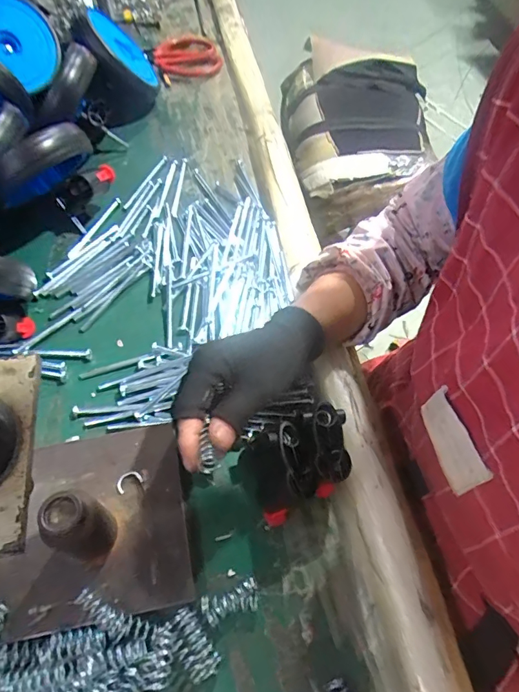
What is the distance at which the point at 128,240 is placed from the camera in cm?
52.2

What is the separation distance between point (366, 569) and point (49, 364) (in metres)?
0.34

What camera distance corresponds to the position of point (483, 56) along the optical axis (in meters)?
2.24

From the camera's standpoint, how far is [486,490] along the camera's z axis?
269mm

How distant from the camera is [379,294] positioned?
0.40 m

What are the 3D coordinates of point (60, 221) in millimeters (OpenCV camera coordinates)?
(-232, -145, 524)

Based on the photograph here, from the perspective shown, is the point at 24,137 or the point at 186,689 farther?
the point at 24,137

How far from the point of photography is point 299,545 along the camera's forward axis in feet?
1.19

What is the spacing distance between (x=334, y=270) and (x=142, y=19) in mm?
629

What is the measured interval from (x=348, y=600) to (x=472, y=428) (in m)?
0.17

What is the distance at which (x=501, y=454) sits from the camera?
0.832 feet

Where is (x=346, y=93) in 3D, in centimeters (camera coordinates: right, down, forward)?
(17.8, -51.7, 92.2)

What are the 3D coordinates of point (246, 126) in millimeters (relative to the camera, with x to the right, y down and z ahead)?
(-18, -307, 631)

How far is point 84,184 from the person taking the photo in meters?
0.50

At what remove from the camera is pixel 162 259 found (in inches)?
19.90

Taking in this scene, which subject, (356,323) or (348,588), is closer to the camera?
(348,588)

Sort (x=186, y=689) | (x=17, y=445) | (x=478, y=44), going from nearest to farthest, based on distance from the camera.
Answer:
(x=17, y=445), (x=186, y=689), (x=478, y=44)

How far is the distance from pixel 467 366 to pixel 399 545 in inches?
5.84

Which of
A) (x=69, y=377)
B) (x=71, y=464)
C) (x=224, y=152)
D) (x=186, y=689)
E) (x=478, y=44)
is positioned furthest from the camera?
(x=478, y=44)

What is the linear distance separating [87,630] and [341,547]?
0.20 meters

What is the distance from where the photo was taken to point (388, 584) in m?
0.33

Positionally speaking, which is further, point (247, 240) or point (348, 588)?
point (247, 240)

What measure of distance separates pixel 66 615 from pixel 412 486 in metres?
0.29
